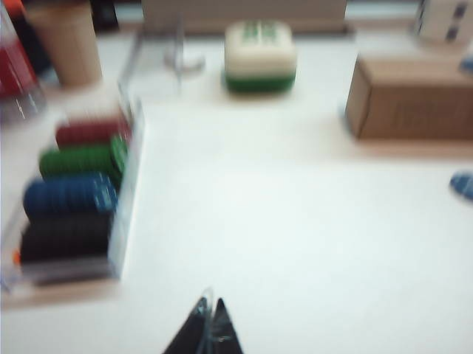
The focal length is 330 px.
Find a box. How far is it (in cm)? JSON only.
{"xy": [403, 99], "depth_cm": 30.6}
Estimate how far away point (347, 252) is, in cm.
23.9
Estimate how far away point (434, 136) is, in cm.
32.8
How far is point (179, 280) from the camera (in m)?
0.224
